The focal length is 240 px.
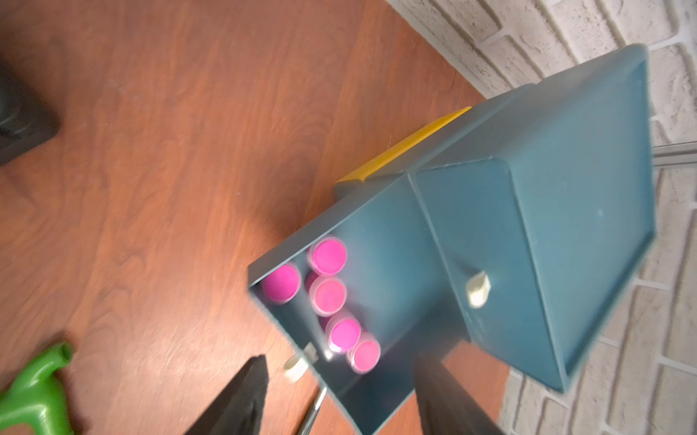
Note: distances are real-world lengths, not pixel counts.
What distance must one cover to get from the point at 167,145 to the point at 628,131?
420mm

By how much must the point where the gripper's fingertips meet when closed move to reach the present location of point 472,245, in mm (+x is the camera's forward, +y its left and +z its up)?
(84, -95, 35)

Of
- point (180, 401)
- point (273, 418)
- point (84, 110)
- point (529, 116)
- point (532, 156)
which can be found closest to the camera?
point (532, 156)

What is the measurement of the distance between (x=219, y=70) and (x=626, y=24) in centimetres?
49.6

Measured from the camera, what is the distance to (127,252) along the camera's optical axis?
9.47 inches

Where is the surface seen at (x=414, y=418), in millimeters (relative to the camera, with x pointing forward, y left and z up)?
(425, -124, -318)

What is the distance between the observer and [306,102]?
0.307 metres

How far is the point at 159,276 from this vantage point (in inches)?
9.99

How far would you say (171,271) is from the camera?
0.847 feet

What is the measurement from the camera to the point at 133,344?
248 millimetres

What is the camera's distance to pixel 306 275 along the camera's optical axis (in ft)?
0.793

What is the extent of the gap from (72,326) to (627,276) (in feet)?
1.700

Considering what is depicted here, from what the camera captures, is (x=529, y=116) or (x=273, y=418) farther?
(x=273, y=418)

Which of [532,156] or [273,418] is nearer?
[532,156]

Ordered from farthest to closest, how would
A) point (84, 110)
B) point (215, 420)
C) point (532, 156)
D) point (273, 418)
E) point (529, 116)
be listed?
point (273, 418) > point (84, 110) > point (529, 116) > point (532, 156) > point (215, 420)

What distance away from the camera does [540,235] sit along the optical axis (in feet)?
0.500

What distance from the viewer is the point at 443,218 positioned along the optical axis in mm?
190

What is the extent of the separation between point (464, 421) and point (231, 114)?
30.7 centimetres

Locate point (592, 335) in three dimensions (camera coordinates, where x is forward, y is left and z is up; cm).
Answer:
(19.8, -20.2, -8.5)

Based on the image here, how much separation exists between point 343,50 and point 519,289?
0.325m

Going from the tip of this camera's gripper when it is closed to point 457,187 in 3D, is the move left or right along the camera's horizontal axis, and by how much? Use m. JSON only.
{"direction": "right", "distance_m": 0.078}

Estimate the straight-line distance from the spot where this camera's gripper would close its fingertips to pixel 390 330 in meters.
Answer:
0.219

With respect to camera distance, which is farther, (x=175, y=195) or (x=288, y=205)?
(x=288, y=205)

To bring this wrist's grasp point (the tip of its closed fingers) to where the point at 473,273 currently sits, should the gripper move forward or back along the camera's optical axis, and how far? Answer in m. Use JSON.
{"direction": "forward", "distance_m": 0.097}

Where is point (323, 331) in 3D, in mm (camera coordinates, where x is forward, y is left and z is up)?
(249, 20, -103)

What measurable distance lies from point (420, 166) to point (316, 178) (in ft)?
0.522

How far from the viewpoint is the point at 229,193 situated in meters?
0.276
